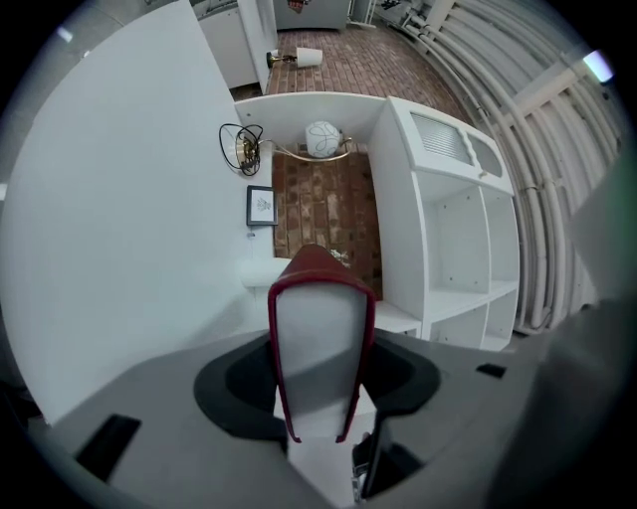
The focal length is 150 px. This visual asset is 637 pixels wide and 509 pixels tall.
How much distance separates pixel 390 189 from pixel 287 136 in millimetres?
462

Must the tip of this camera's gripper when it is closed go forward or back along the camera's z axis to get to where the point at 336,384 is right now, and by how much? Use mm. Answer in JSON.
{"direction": "back", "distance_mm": 43}

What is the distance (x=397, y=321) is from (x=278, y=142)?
790mm

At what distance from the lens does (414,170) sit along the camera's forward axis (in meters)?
0.34

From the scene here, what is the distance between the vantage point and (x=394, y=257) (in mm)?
479

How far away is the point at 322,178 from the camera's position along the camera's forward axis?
648 millimetres

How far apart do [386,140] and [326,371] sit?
0.62 metres

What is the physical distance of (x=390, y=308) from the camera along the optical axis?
46.1cm

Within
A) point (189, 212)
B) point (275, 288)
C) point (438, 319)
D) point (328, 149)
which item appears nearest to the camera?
point (275, 288)

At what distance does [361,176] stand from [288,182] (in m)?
0.35

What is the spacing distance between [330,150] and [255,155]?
0.909 ft

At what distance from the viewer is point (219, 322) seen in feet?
0.98

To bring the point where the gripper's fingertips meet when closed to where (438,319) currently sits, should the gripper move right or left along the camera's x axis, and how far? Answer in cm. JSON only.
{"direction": "right", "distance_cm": 32.9}

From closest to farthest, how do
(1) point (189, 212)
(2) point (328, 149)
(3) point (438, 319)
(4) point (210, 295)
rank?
1. (1) point (189, 212)
2. (4) point (210, 295)
3. (3) point (438, 319)
4. (2) point (328, 149)

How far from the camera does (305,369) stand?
66 millimetres

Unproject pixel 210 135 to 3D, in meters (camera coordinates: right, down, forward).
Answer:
(-0.258, -0.288, 0.262)

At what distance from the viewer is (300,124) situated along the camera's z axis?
18.32 inches

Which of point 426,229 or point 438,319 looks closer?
point 438,319

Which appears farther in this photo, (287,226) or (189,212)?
(287,226)

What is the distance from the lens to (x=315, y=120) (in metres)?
0.45

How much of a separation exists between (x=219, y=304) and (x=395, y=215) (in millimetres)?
565

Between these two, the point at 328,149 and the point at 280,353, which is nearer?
the point at 280,353

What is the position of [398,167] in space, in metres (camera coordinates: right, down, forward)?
(0.251, -0.268, 0.394)

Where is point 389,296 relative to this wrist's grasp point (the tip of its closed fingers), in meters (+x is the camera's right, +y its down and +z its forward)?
(0.263, 0.107, 0.410)

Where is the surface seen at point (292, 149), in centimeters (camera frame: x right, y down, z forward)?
(-12.3, -51.5, 64.8)

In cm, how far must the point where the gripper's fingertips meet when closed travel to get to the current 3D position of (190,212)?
31.0

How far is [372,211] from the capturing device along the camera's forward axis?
0.65m
